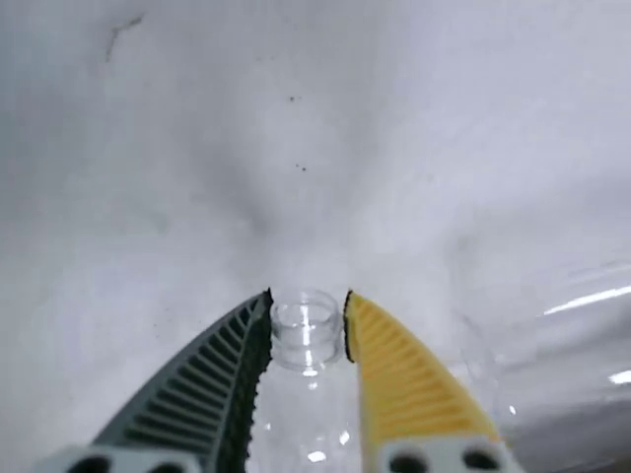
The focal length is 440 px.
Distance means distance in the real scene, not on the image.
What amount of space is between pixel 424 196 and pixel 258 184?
52 mm

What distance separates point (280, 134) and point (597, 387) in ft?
0.52

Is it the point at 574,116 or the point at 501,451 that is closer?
the point at 501,451

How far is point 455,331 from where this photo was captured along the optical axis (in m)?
0.16

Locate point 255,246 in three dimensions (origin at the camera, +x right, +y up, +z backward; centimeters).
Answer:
(-2.0, -0.3, -14.3)

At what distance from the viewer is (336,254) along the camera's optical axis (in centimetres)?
14.6

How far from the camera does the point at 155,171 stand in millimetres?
132

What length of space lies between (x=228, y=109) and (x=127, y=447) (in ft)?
0.29

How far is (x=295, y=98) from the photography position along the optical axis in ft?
0.42

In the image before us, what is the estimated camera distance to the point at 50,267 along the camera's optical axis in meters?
0.14

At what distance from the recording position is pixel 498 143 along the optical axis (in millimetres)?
138

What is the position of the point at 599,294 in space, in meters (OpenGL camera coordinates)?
(0.102, -0.020, -0.160)

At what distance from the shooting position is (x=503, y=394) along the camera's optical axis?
0.17 metres

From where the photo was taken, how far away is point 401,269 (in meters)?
0.15

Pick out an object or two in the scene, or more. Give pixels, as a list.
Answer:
- uncapped clear plastic bottle (301,394)

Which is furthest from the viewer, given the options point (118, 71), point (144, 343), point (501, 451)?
point (144, 343)

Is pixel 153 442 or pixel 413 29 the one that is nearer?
pixel 153 442

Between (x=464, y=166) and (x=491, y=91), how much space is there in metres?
0.02
